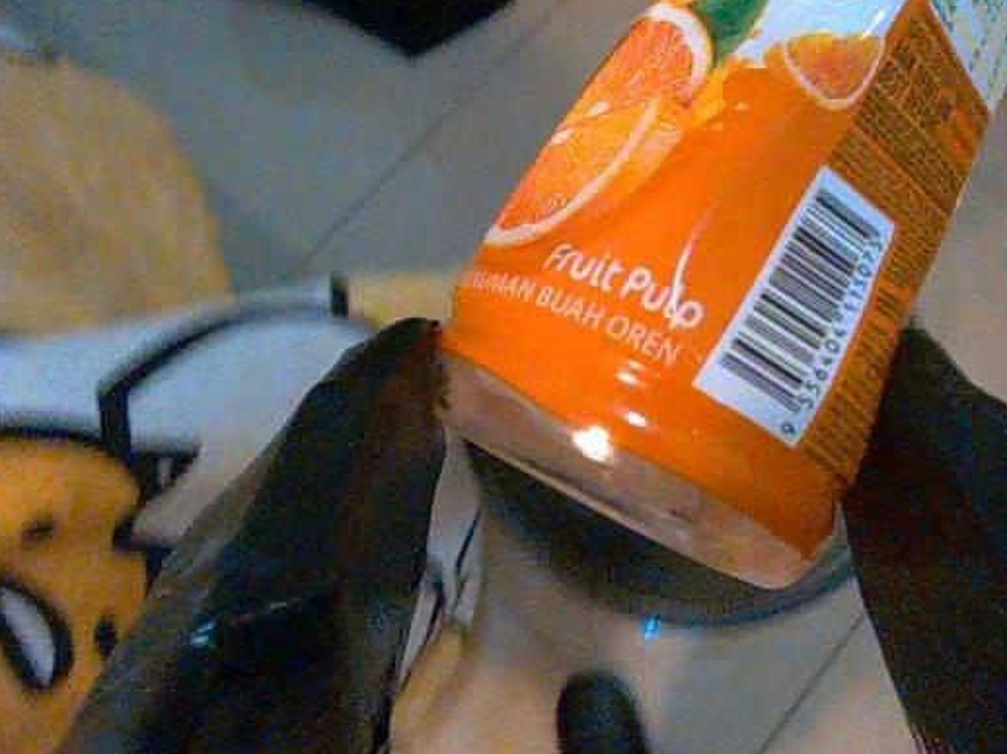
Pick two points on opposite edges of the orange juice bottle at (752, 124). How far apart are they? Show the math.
Actual span ≈ 4.7 cm
Edges: (606, 58), (954, 215)
Span in pixels = sqrt((954 - 606)^2 + (215 - 58)^2) = 382 px
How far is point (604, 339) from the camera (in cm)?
7.7
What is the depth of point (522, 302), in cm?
8.3
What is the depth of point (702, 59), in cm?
9.0
